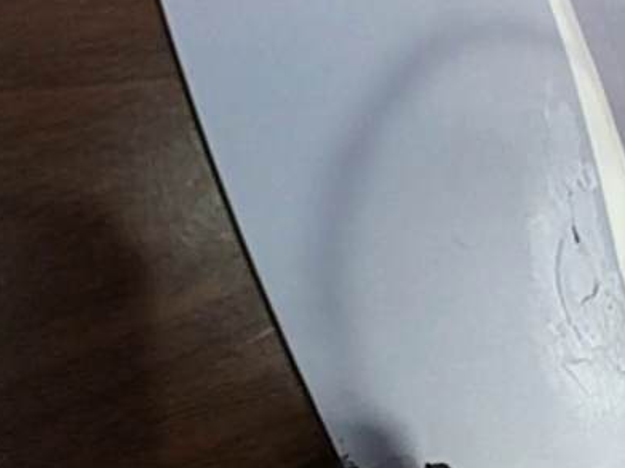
range to the spot at (338, 349): 9.9 cm
greater camera distance (the spot at (274, 88), the spot at (565, 91)): the spot at (565, 91)
sensor-to-spot at (55, 69) distance: 8.5 cm
range to the spot at (473, 48): 11.1 cm
true distance the spot at (75, 419) to the spot at (55, 69): 6.0 cm
camera range to the spot at (112, 194): 8.8 cm
range the spot at (473, 48) to the spot at (112, 194): 8.1 cm
the spot at (75, 419) distance from lens: 8.4 cm
